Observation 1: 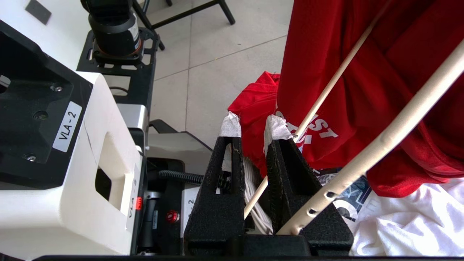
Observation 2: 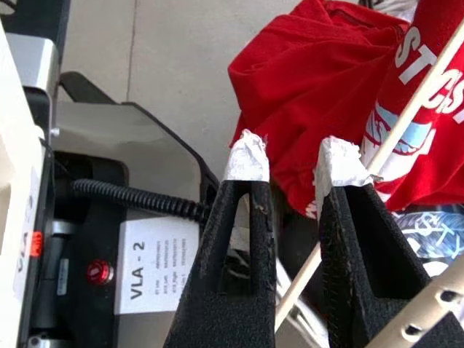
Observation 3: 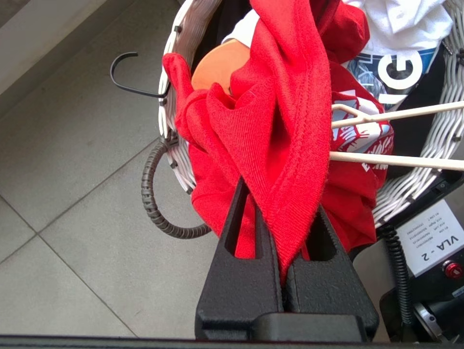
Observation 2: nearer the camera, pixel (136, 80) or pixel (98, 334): pixel (98, 334)
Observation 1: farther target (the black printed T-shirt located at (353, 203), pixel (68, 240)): the black printed T-shirt located at (353, 203)
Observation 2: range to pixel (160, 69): 95.1 centimeters
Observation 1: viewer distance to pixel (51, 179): 15.4 centimeters
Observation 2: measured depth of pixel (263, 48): 43.9 centimeters
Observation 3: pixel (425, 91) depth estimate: 36.9 centimeters
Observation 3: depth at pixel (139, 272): 80.9 centimeters
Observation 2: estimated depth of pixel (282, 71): 40.0 centimeters
